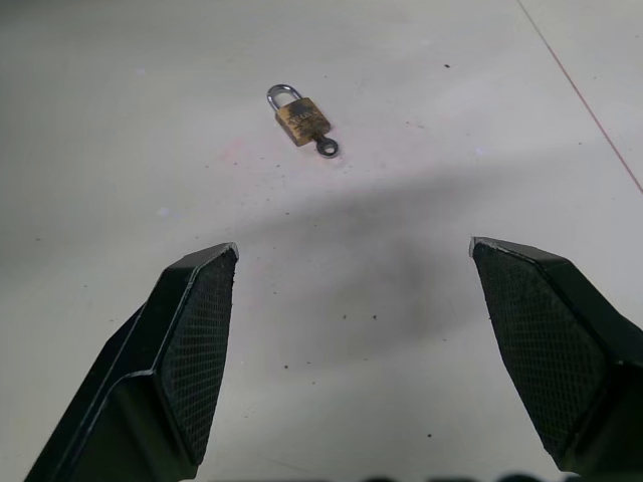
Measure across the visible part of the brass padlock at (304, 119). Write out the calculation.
Actual span ≈ 2.3 cm
Opposite edges: (287, 133), (318, 109)
Span in the image = √((318 − 287)² + (133 − 109)²) = 39 px
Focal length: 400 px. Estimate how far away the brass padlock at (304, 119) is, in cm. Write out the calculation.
Distance = focal length × actual span / span in the image = 400 × 2.3 / 39 = 23.6 cm
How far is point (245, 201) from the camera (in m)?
0.20
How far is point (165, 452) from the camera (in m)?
0.07
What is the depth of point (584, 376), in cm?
6.2
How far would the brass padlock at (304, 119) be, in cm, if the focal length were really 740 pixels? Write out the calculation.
Distance = focal length × actual span / span in the image = 740 × 2.3 / 39 = 43.6 cm
